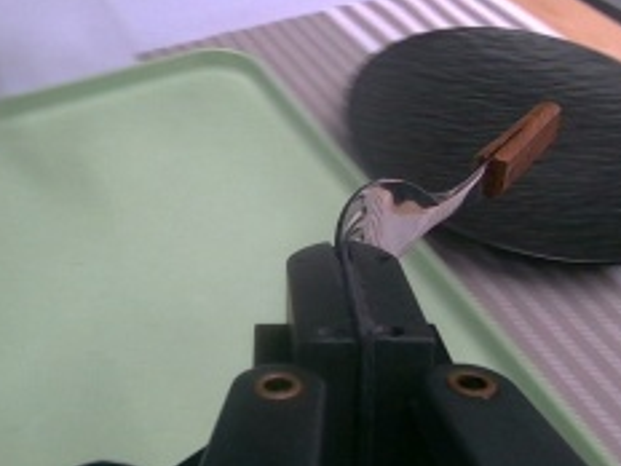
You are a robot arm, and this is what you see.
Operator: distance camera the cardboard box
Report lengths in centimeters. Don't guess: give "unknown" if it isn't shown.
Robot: unknown
Operator: Can you tell how far the wooden handle is from the camera? Report lengths in centimeters. Don't guess: give "unknown" if it isn't shown.
Robot: 19.5cm
Operator: Please give distance of the spot at (322, 36) from the spot at (536, 137). Report lengths in centimeters.
Robot: 25.9cm
Operator: Find the real distance, not the image one, between the spot at (78, 365) and the round black plate at pixel (587, 140). Report lengths in centimeters. Don't guess: give "unknown" if it isn't shown.
Robot: 30.4cm
